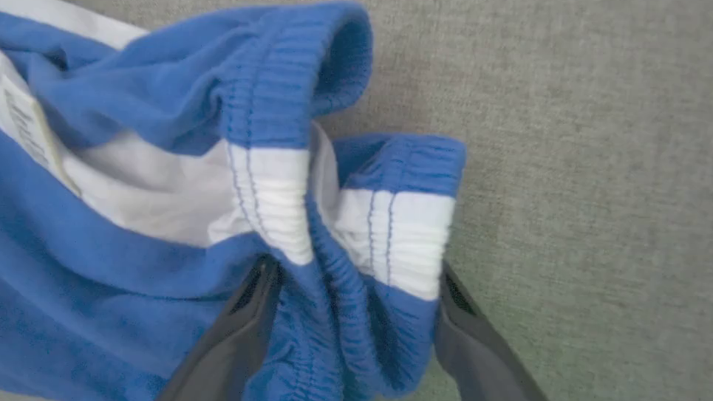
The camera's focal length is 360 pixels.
Question: Determine the distance from the spot at (412, 393) to the waistband at (270, 102).
A) 0.09 m
B) 0.16 m
C) 0.05 m
Answer: A

Question: Depth-wise, how much farther is the spot at (570, 217) than the waistband at (270, 102)? A rough figure will do.
Answer: 0.03 m.

Question: What's the camera depth reading for the spot at (72, 198)?
A) 0.22 m
B) 0.12 m
C) 0.72 m
D) 0.40 m
Answer: B

Question: Estimate how far from the lens the spot at (412, 393) is.
A) 0.06 m
B) 0.11 m
Answer: B

Question: Report the depth value at the spot at (120, 332).
A) 0.05 m
B) 0.08 m
C) 0.12 m
D) 0.03 m
Answer: C

Question: For this image, determine the depth of the spot at (410, 39).
A) 0.12 m
B) 0.18 m
C) 0.27 m
Answer: A

